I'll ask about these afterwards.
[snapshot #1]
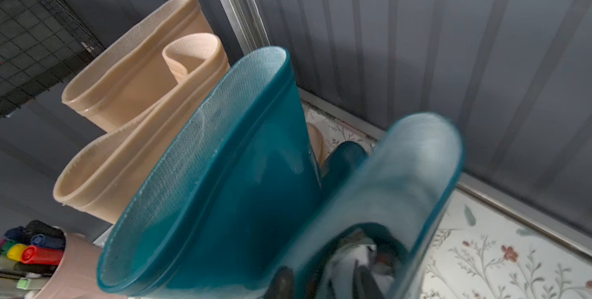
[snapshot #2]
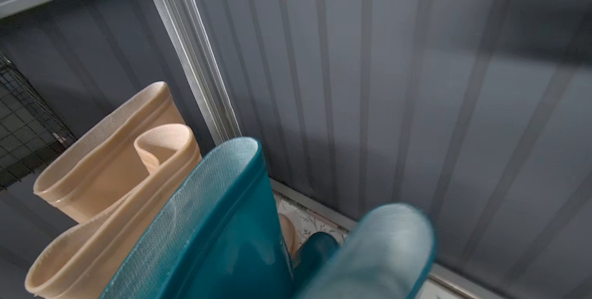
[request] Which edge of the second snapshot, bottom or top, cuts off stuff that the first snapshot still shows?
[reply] Bottom.
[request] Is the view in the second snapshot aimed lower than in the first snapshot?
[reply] No.
